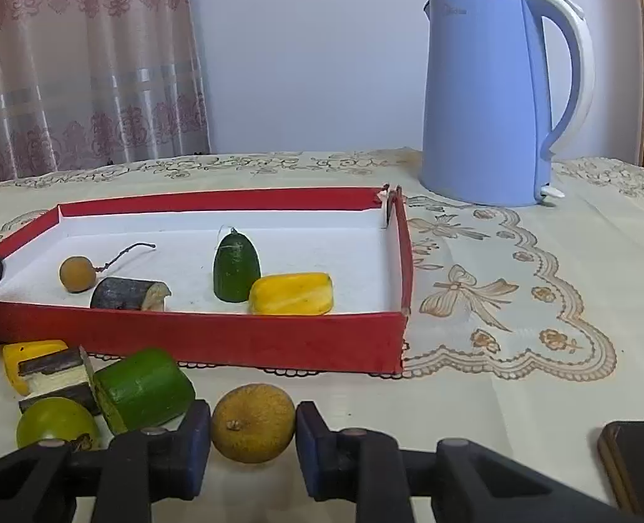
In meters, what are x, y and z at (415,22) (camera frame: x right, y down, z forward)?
(0.260, -0.621, 1.085)

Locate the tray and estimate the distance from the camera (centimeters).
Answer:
(173, 332), 22.0 centimeters

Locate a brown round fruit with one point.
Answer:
(253,424)

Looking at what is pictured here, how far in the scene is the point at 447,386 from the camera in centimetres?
21.3

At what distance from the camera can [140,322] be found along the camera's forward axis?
21.9 cm

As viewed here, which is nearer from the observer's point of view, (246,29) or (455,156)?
(455,156)

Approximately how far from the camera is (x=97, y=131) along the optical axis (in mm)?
1136

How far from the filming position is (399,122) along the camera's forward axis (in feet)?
3.992

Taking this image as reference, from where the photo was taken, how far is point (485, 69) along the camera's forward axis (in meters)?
0.422

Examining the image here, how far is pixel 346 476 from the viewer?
0.091 metres

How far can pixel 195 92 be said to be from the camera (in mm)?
1383

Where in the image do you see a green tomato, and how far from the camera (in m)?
(56,425), 0.150 m

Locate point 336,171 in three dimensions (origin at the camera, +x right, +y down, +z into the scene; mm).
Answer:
(19, -115, 588)

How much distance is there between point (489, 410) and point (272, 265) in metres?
0.190

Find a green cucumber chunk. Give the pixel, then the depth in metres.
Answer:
[143,389], 0.177 metres

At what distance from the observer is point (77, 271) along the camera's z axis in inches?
11.58

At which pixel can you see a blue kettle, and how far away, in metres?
(492, 95), 0.429 metres

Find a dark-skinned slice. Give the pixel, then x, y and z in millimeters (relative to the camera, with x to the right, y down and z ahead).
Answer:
(58, 377), at (-115, 50, 176)

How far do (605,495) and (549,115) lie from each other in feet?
1.304

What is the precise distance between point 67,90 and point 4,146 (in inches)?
8.66

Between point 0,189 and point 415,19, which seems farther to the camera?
point 415,19

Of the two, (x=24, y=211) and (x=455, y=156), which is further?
(x=24, y=211)

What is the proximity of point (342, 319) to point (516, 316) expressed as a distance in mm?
128
